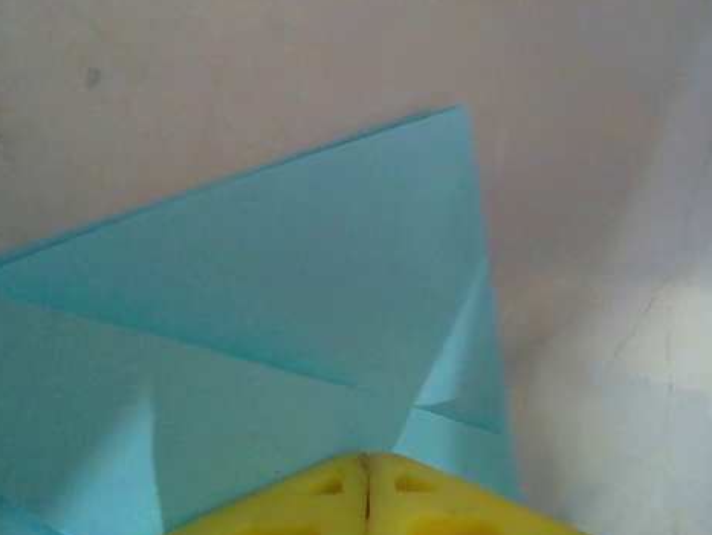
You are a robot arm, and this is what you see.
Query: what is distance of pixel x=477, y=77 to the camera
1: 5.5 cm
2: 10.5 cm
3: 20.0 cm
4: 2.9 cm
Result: 2
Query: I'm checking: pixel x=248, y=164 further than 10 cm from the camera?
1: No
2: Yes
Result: 1
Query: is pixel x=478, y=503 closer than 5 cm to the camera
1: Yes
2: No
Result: 2
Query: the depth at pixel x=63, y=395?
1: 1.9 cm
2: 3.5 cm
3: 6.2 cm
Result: 3
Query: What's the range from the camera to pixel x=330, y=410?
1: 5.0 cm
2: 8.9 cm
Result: 2
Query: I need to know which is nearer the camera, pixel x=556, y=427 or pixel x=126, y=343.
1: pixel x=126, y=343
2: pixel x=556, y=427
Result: 1
